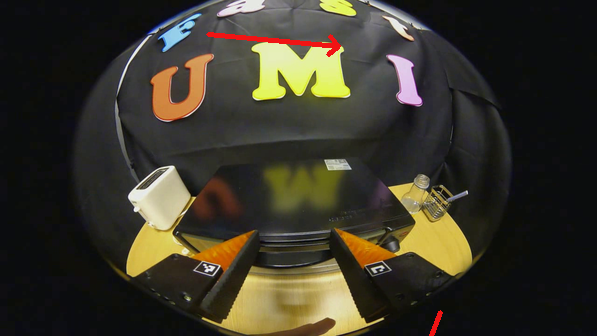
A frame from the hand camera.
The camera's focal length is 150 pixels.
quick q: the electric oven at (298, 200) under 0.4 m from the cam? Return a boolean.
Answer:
True
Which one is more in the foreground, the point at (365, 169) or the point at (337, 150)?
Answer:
The point at (365, 169)
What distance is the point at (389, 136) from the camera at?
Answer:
Around 0.490 m
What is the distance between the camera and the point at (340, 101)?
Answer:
Around 0.431 m
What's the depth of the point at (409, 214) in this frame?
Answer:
Around 0.141 m
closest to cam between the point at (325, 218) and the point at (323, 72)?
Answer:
The point at (325, 218)
